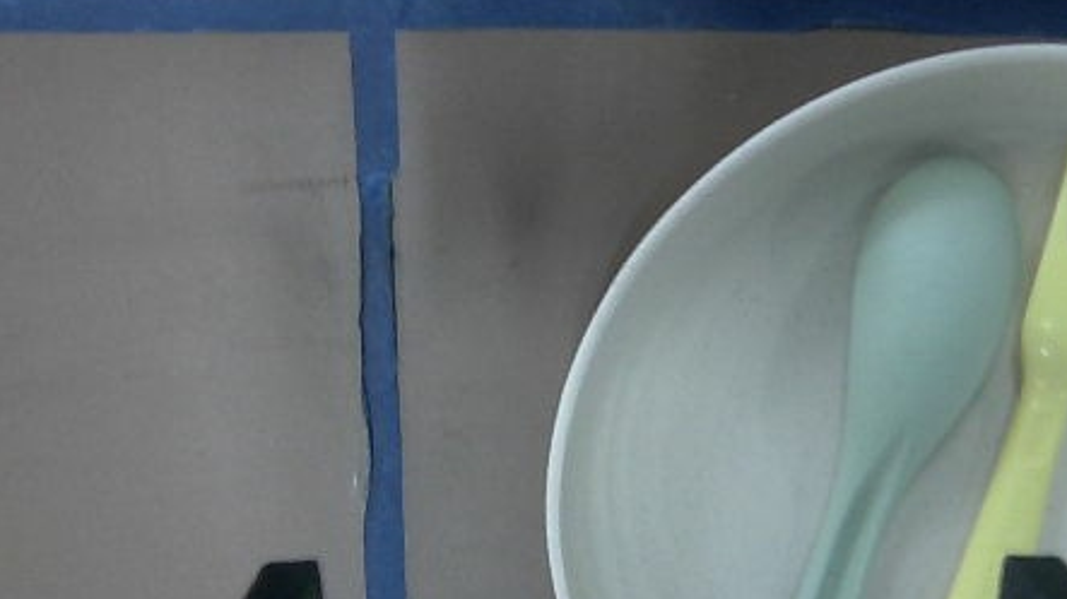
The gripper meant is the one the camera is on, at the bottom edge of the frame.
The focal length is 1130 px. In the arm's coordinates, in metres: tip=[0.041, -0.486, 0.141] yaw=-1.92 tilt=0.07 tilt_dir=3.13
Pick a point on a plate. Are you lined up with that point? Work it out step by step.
Plate: at (699, 407)
Where the gripper would land: (627, 364)
Offset right in the picture ≈ 0.017 m
Offset up in the picture ≈ -0.015 m
Picture right, in the arm's axes = (cos(yaw), sin(yaw)) = (cos(-1.92), sin(-1.92)) = (-0.342, -0.940)
Picture up, in the arm's axes = (-sin(yaw), cos(yaw)) = (0.940, -0.342)
Move = offset right × picture right + offset up × picture up = 0.017 × (-0.342, -0.940) + (-0.015) × (0.940, -0.342) = (-0.020, -0.011) m
Goal = tip + move = (0.041, -0.486) + (-0.020, -0.011) = (0.021, -0.497) m
Distance to move = √((-0.020)² + (-0.011)²) = 0.023 m
Lined up (within 0.02 m)? 0.023 ≥ 0.02, so no
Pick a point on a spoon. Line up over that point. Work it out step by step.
Spoon: at (935, 280)
Where the gripper would land: (627, 364)
Offset right in the picture ≈ 0.065 m
Offset up in the picture ≈ 0.020 m
Picture right, in the arm's axes = (cos(yaw), sin(yaw)) = (cos(-1.92), sin(-1.92)) = (-0.342, -0.940)
Picture up, in the arm's axes = (-sin(yaw), cos(yaw)) = (0.940, -0.342)
Move = offset right × picture right + offset up × picture up = 0.065 × (-0.342, -0.940) + 0.020 × (0.940, -0.342) = (-0.003, -0.068) m
Goal = tip + move = (0.041, -0.486) + (-0.003, -0.068) = (0.038, -0.554) m
Distance to move = √((-0.003)² + (-0.068)²) = 0.068 m
Lined up before moving (within 0.02 m)? 0.068 ≥ 0.02, so no
